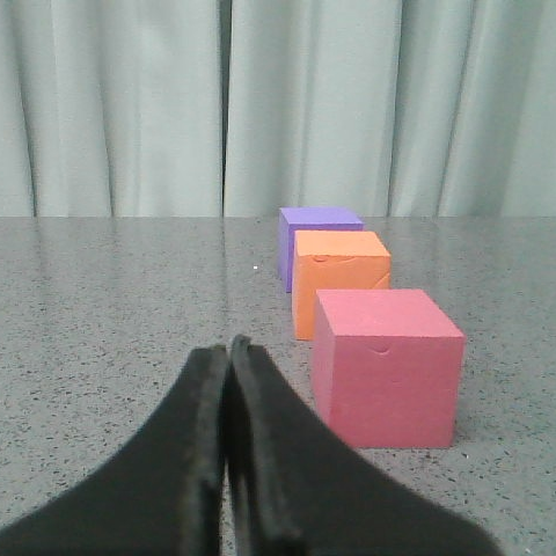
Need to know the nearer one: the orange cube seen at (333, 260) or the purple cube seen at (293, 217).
I'd say the orange cube.
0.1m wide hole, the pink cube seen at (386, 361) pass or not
yes
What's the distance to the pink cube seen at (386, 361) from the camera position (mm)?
Estimated at 263mm.
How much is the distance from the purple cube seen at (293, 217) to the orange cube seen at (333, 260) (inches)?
Looks like 4.5in.
